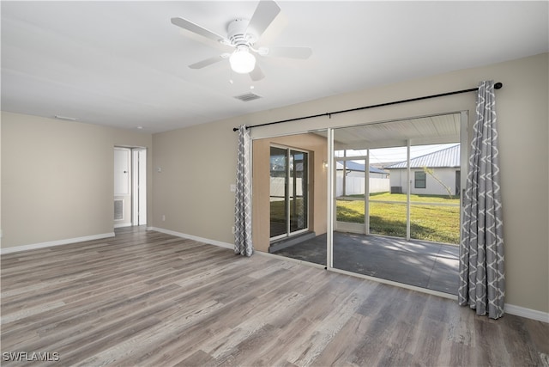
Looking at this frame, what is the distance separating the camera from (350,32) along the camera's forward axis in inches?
82.7

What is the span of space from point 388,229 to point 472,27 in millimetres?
4385

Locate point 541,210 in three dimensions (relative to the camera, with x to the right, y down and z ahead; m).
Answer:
(2.47, 0.25, 2.40)

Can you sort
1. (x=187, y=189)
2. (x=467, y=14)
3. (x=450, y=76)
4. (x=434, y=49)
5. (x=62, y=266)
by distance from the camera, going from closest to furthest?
(x=467, y=14) < (x=434, y=49) < (x=450, y=76) < (x=62, y=266) < (x=187, y=189)

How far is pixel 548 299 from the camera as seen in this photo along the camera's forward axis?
2.37 meters

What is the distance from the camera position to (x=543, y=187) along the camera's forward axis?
2.39 metres

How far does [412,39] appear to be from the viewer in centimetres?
220

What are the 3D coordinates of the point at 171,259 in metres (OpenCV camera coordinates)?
(-1.67, 1.23, 4.19)

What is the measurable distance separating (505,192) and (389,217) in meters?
3.24

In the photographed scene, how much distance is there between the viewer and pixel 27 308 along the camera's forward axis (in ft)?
8.37

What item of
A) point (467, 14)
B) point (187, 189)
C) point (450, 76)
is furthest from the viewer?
point (187, 189)

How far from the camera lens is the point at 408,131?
15.7 feet

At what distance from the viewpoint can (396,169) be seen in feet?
17.9

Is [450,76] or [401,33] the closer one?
[401,33]

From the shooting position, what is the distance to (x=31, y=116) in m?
4.76

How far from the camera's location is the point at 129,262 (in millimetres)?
4047

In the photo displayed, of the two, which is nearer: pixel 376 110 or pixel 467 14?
pixel 467 14

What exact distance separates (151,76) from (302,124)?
2117 mm

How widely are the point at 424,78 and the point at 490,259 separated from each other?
2.02 metres

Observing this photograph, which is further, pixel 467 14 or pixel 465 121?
pixel 465 121

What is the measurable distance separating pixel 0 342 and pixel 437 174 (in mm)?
5680

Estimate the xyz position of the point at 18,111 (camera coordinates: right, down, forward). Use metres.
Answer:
(-4.42, -1.24, 4.48)

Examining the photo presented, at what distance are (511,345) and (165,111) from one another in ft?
16.8
